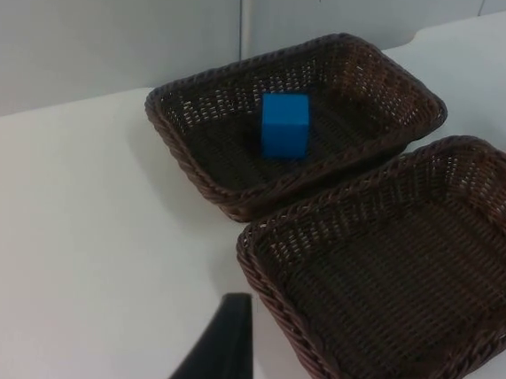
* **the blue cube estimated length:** 69 mm
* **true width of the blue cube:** 48 mm
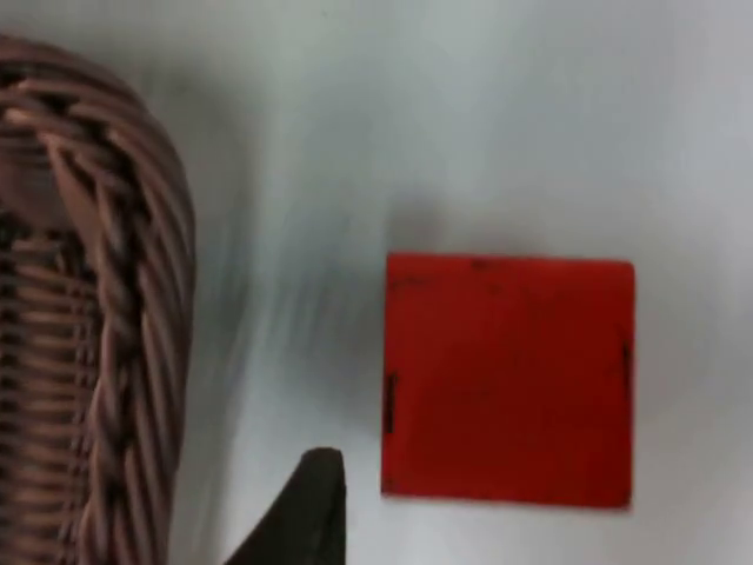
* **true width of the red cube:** 48 mm
